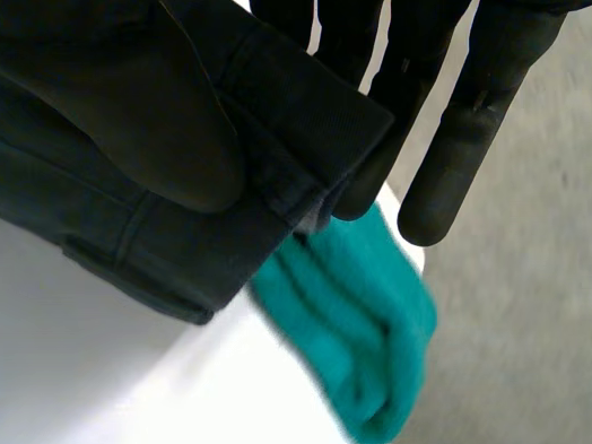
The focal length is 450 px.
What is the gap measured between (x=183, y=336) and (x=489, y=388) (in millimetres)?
675

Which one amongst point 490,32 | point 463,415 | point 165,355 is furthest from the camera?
point 463,415

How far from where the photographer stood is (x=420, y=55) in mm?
139

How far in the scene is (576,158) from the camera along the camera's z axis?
0.585m

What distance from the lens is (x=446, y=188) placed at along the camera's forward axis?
0.132 metres

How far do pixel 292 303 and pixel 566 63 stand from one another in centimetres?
49.7

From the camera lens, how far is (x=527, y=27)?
0.111m

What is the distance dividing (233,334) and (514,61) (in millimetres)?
207

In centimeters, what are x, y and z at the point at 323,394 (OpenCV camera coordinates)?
(1.9, 11.9, 30.3)

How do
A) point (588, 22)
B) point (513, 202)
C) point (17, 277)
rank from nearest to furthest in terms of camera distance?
point (17, 277), point (588, 22), point (513, 202)

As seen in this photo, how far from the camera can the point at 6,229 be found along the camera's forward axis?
0.613 feet

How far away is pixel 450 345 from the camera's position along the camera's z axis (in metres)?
0.742

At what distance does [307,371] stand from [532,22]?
250 mm

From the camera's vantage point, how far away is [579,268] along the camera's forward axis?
2.070 ft

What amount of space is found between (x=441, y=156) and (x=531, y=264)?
1.988 feet

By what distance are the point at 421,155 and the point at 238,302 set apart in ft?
1.497

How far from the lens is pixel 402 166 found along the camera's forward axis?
2.195 feet

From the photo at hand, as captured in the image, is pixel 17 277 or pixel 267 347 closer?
pixel 17 277

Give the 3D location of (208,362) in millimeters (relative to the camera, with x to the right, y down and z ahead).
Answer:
(-48, 77, 241)

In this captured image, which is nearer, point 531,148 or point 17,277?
point 17,277

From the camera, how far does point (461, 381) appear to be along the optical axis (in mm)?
759

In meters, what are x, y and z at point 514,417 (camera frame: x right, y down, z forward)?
(0.370, 0.331, 0.747)

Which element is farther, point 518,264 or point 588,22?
point 518,264
